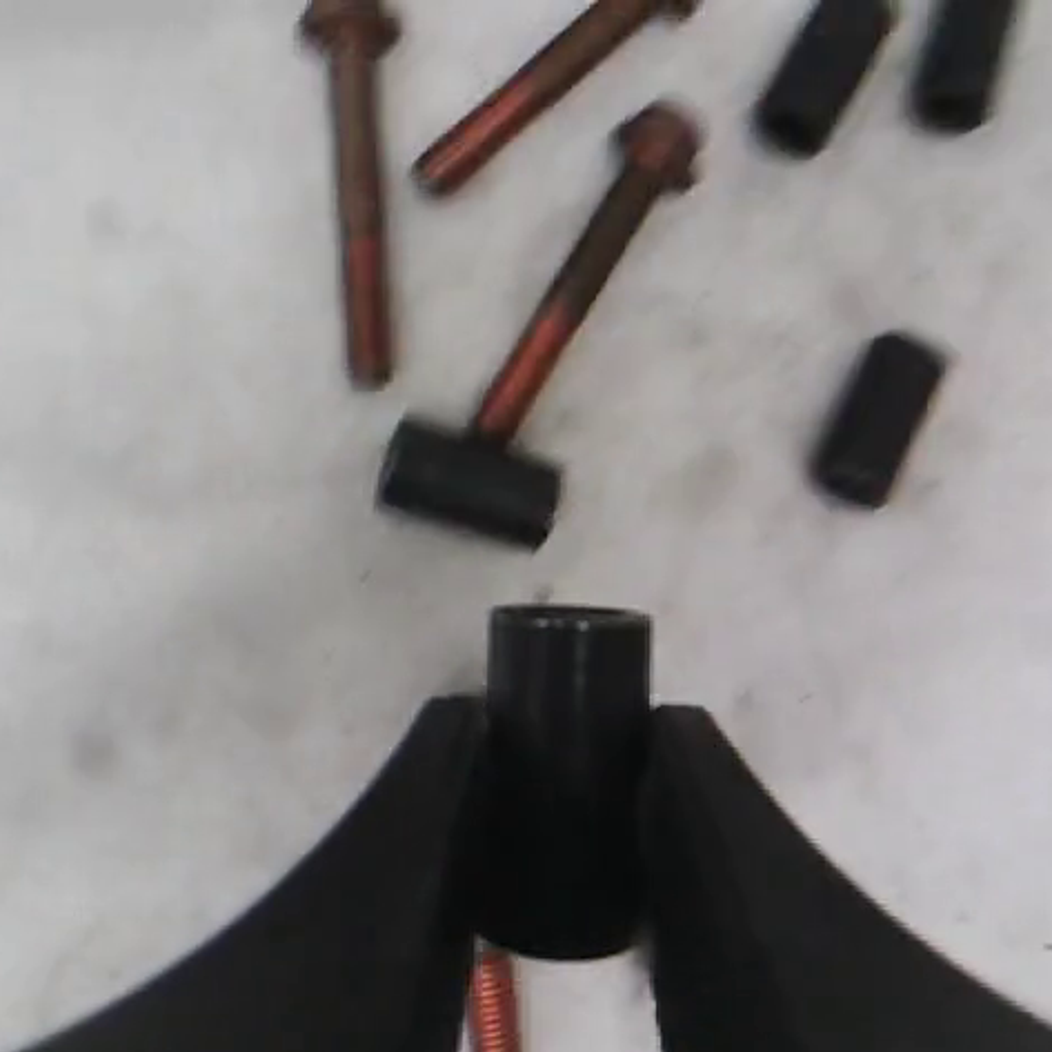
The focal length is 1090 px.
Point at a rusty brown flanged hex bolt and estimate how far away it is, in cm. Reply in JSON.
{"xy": [354, 32], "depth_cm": 19.3}
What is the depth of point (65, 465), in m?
0.187
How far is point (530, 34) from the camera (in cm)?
20.1
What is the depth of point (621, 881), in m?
0.108
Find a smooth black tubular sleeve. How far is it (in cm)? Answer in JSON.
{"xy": [837, 43], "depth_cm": 21.0}
